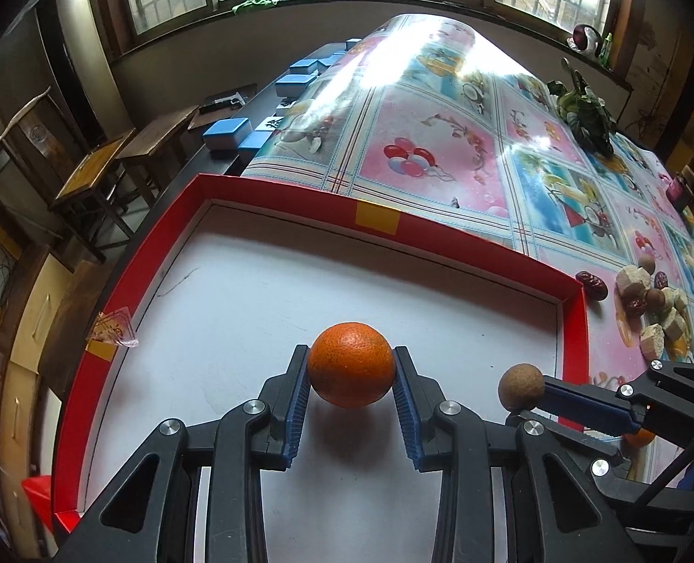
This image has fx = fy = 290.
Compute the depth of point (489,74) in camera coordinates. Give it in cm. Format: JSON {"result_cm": 28.7}
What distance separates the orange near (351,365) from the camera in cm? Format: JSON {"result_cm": 9.8}
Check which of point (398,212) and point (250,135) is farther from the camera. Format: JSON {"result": "point (250,135)"}
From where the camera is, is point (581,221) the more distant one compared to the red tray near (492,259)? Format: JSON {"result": true}
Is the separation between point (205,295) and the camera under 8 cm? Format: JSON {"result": false}
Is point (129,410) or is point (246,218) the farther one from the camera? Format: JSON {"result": "point (246,218)"}
